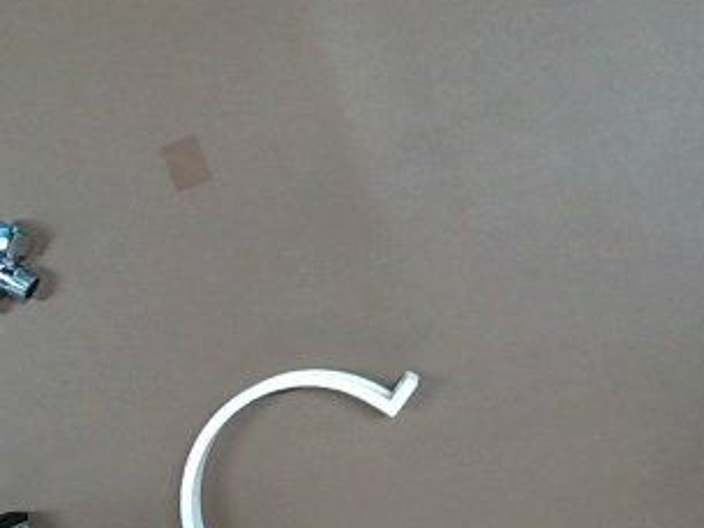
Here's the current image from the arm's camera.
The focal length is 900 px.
From where the picture was taken, the point at (453, 250) is about 551 millimetres away.
The z-distance from the camera to the point at (208, 446) is 543 millimetres.
The depth of the point at (40, 330) is 554 millimetres.
From the lens, the point at (259, 167) is about 555 millimetres away.
The point at (312, 116) sits 556 millimetres from the camera.
The camera is separated from the point at (72, 395) by 551 millimetres.
In the real scene, the point at (208, 446) and the point at (231, 466) are separated by 20 millimetres, point to point.
